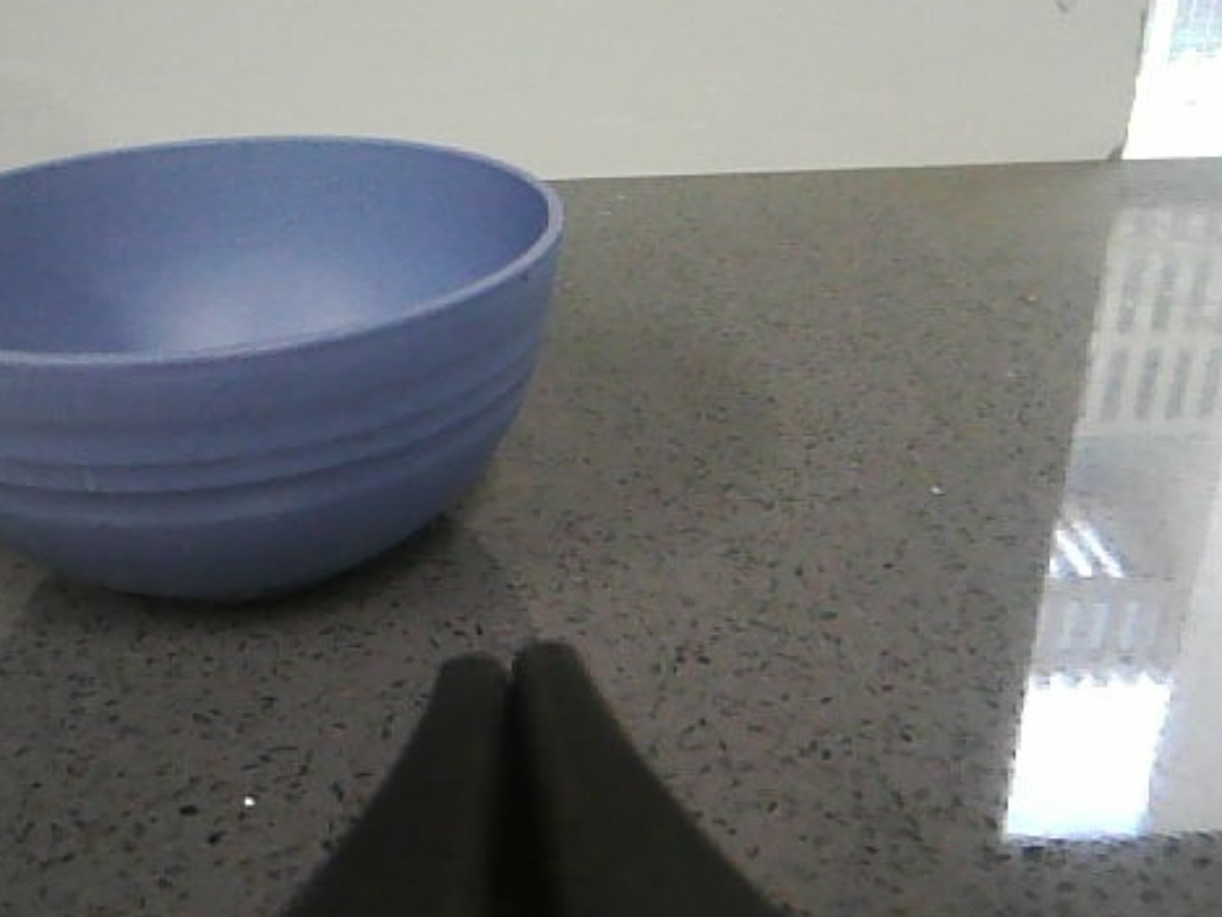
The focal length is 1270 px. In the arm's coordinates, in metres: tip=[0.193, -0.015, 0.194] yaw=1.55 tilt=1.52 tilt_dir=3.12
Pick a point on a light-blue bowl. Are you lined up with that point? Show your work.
Light-blue bowl: pixel (212, 367)
Where the gripper would land, going straight down: below the picture
Offset right in the picture: about -0.048 m
Offset up in the picture: about 0.096 m
Picture right, in the arm's axes = (cos(yaw), sin(yaw)) = (cos(1.55), sin(1.55)) = (0.021, 1.000)
Picture up, in the arm's axes = (-sin(yaw), cos(yaw)) = (-1.000, 0.021)
Move = offset right * picture right + offset up * picture up = -0.048 * (0.021, 1.000) + 0.096 * (-1.000, 0.021) = (-0.097, -0.046) m
Target = tip + move = (0.193, -0.015) + (-0.097, -0.046) = (0.096, -0.061) m
Distance to move = sqrt((-0.097)^2 + (-0.046)^2) = 0.107 m
Lined up (within 0.02 m)? 0.107 >= 0.02, so no
